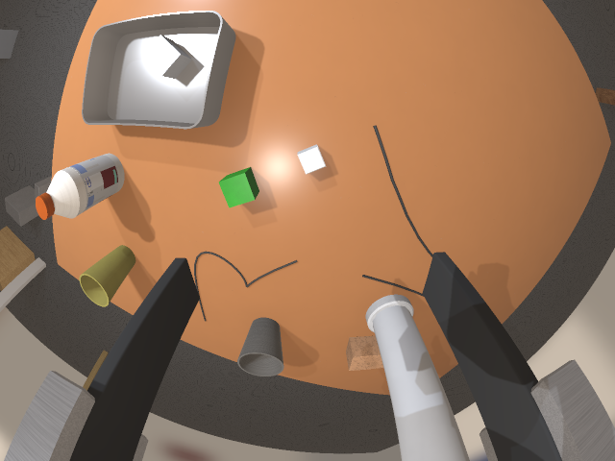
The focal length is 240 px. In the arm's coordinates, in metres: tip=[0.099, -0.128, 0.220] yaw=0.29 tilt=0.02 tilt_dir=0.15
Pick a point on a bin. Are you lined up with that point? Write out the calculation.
Bin: pixel (142, 87)
Where the gripper would land: (305, 171)
Error right in the picture ≈ -0.219 m
Error up in the picture ≈ 0.136 m
Picture right, in the arm's axes = (cos(yaw), sin(yaw)) = (cos(0.29), sin(0.29)) = (0.958, 0.286)
Picture up, in the arm's axes = (-sin(yaw), cos(yaw)) = (-0.286, 0.958)
Move = error right × picture right + error up × picture up = -0.219 × (0.958, 0.286) + 0.136 × (-0.286, 0.958) = (-0.249, 0.068) m
Goal = tip + move = (0.099, -0.128) + (-0.249, 0.068) = (-0.150, -0.060) m
Distance to move = √((-0.249)² + 0.068²) = 0.258 m
Lined up (within 0.02 m)? 0.258 ≥ 0.02, so no
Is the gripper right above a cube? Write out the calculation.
Cube: pixel (311, 159)
Where the gripper would land: (305, 171)
Error right in the picture ≈ 0.008 m
Error up in the picture ≈ 0.014 m
Picture right, in the arm's axes = (cos(yaw), sin(yaw)) = (cos(0.29), sin(0.29)) = (0.958, 0.286)
Picture up, in the arm's axes = (-sin(yaw), cos(yaw)) = (-0.286, 0.958)
Move = error right × picture right + error up × picture up = 0.008 × (0.958, 0.286) + 0.014 × (-0.286, 0.958) = (0.004, 0.016) m
Goal = tip + move = (0.099, -0.128) + (0.004, 0.016) = (0.103, -0.112) m
Distance to move = √(0.004² + 0.016²) = 0.016 m
Lined up (within 0.02 m)? 0.016 < 0.02, so yes
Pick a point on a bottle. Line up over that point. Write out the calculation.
Bottle: pixel (81, 186)
Where the gripper would land: (305, 171)
Error right in the picture ≈ -0.278 m
Error up in the picture ≈ 0.026 m (measured in the arm's xy plane; from this camera angle, the point appears below the landing spot)
Picture right, in the arm's axes = (cos(yaw), sin(yaw)) = (cos(0.29), sin(0.29)) = (0.958, 0.286)
Picture up, in the arm's axes = (-sin(yaw), cos(yaw)) = (-0.286, 0.958)
Move = error right × picture right + error up × picture up = -0.278 × (0.958, 0.286) + 0.026 × (-0.286, 0.958) = (-0.274, -0.055) m
Goal = tip + move = (0.099, -0.128) + (-0.274, -0.055) = (-0.175, -0.183) m
Distance to move = √((-0.274)² + (-0.055)²) = 0.279 m
Lined up before moving (within 0.02 m)? 0.279 ≥ 0.02, so no
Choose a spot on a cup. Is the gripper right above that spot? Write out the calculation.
Cup: pixel (262, 343)
Where the gripper would land: (305, 171)
Error right in the picture ≈ -0.075 m
Error up in the picture ≈ -0.256 m
Picture right, in the arm's axes = (cos(yaw), sin(yaw)) = (cos(0.29), sin(0.29)) = (0.958, 0.286)
Picture up, in the arm's axes = (-sin(yaw), cos(yaw)) = (-0.286, 0.958)
Move = error right × picture right + error up × picture up = -0.075 × (0.958, 0.286) + (-0.256) × (-0.286, 0.958) = (0.001, -0.267) m
Goal = tip + move = (0.099, -0.128) + (0.001, -0.267) = (0.100, -0.395) m
Distance to move = √(0.001² + (-0.267)²) = 0.267 m
Lined up (within 0.02 m)? 0.267 ≥ 0.02, so no
